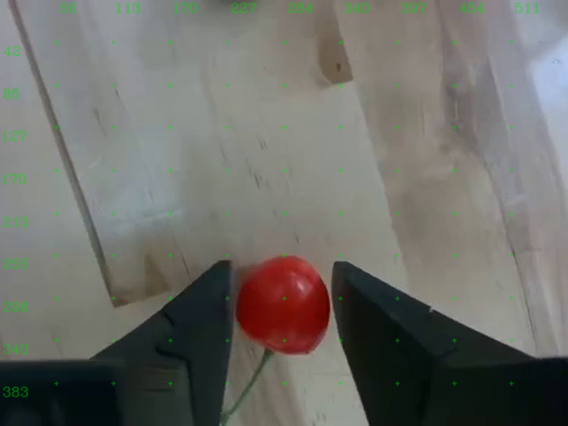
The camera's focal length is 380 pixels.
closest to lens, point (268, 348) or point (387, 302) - point (387, 302)
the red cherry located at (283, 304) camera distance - 10.3 cm
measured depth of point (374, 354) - 8.2 cm
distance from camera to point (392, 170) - 12.0 cm
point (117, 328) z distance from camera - 10.7 cm
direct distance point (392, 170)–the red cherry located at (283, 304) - 5.3 cm
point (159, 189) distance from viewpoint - 10.7 cm
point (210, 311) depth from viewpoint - 7.3 cm
